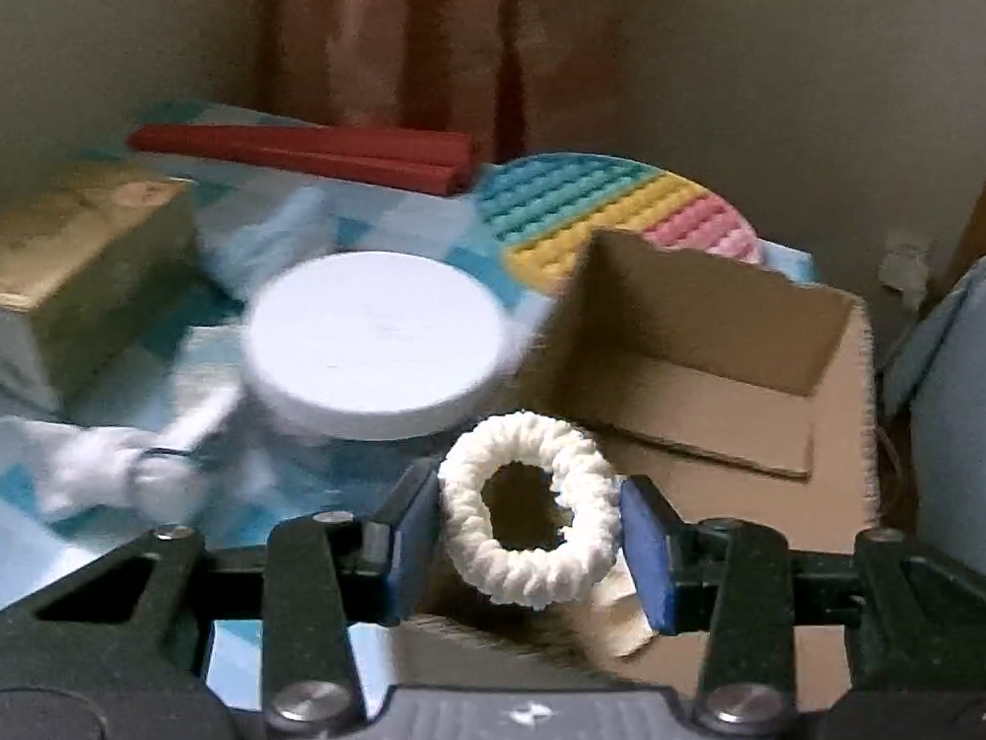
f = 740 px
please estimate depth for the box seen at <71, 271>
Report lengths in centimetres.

27.6 centimetres

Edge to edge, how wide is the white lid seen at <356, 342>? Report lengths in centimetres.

9.2 centimetres

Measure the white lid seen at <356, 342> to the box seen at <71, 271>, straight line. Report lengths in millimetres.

145 millimetres

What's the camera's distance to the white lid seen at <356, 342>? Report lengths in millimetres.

254 millimetres

